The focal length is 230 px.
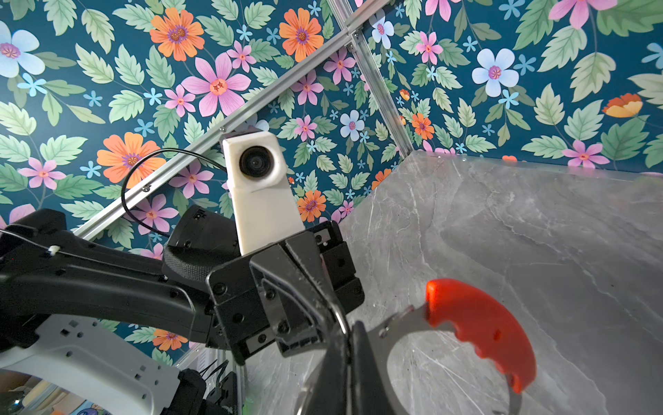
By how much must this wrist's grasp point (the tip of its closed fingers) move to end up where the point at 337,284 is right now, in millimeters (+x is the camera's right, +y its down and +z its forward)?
(-7, 14, 95)

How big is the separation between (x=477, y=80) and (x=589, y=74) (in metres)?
0.176

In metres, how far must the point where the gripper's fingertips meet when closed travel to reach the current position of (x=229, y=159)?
0.116

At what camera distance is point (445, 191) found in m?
0.558

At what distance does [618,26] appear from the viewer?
0.293m

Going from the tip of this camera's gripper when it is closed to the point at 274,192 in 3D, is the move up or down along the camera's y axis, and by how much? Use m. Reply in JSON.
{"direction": "up", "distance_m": 0.056}

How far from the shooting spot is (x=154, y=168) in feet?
1.798

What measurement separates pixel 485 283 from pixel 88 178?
2.651 ft

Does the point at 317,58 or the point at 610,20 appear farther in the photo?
the point at 317,58

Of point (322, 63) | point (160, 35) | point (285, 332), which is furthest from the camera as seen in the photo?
point (322, 63)

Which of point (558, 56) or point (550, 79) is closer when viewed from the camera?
point (558, 56)

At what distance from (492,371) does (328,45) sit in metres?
0.724

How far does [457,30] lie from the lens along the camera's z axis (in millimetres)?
450

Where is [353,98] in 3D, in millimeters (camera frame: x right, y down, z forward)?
(20, -298, 726)

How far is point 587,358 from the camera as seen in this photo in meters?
0.249

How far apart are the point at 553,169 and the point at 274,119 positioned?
643 millimetres

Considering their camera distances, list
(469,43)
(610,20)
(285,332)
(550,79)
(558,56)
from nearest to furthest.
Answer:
(285,332) < (610,20) < (558,56) < (550,79) < (469,43)

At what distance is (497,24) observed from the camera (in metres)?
0.392

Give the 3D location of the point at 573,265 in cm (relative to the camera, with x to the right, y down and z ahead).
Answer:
(30.5, 8.4, 31.5)

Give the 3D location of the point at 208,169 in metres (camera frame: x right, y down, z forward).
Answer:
(-0.362, -0.075, 0.603)

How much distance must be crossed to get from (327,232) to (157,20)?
24.53 inches

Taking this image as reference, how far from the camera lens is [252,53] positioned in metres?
0.583

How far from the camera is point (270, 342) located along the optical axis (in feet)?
0.561

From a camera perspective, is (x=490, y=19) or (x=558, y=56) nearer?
(x=558, y=56)

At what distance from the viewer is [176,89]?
53.6 cm

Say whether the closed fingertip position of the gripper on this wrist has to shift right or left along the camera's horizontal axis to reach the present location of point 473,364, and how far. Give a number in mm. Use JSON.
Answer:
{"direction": "right", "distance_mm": 163}

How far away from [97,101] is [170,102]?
0.126m
